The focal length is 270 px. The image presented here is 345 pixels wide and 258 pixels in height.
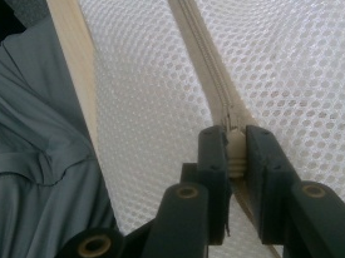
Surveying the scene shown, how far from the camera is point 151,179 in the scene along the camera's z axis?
0.393 ft

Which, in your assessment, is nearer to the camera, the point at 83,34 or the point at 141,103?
the point at 141,103

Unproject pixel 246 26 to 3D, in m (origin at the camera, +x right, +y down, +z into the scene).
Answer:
(0.034, -0.046, 0.120)

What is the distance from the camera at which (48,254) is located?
8.07 inches

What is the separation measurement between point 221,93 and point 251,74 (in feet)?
0.047

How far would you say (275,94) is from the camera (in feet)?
0.327

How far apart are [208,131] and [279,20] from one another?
7.4cm

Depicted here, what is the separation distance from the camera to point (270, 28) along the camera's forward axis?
0.126 meters

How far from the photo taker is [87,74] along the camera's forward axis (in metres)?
0.184

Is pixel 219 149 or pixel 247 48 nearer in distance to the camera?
pixel 219 149

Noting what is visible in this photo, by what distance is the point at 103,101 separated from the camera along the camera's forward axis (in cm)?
14.2

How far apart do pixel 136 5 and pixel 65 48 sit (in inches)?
3.12

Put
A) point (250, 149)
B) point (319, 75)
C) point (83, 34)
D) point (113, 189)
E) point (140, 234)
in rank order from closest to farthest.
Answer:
point (140, 234) → point (250, 149) → point (319, 75) → point (113, 189) → point (83, 34)

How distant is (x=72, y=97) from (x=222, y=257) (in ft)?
0.695

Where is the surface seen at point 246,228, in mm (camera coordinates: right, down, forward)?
(28, 37, 98)

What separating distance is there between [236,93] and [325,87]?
0.040 m

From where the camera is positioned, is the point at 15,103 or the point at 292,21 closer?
the point at 292,21

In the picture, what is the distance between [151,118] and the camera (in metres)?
0.120

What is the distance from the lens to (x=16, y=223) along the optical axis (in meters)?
0.215

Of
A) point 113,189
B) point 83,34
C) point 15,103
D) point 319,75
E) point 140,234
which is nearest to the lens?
point 140,234

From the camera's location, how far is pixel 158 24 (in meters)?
0.124

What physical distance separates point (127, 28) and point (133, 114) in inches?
1.60

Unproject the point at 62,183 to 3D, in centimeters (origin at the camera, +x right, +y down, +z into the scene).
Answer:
(-8.9, 4.5, 23.5)
